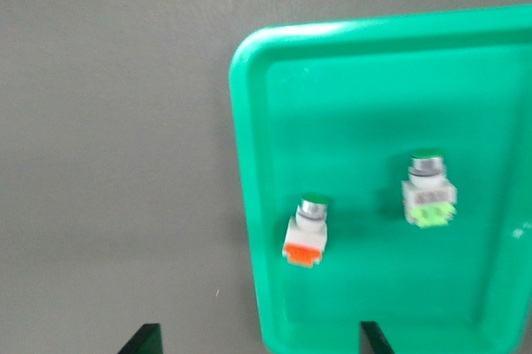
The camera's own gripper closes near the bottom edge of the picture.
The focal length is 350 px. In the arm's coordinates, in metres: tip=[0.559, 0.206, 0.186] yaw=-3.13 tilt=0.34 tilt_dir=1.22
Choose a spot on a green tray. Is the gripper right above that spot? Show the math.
Green tray: pixel (337, 100)
Where the gripper would land: (294, 212)
Gap right in the image ≈ 0.036 m
Gap up in the image ≈ 0.098 m
Image right, in the arm's axes = (cos(yaw), sin(yaw)) = (cos(-3.13), sin(-3.13)) = (-1.000, -0.012)
Image up, in the arm's axes = (-sin(yaw), cos(yaw)) = (0.012, -1.000)
Move = gap right × image right + gap up × image up = 0.036 × (-1.000, -0.012) + 0.098 × (0.012, -1.000) = (-0.035, -0.098) m
Target = tip + move = (0.559, 0.206) + (-0.035, -0.098) = (0.524, 0.108) m
Distance to move = √((-0.035)² + (-0.098)²) = 0.104 m
Lined up (within 0.02 m)? 0.104 ≥ 0.02, so no
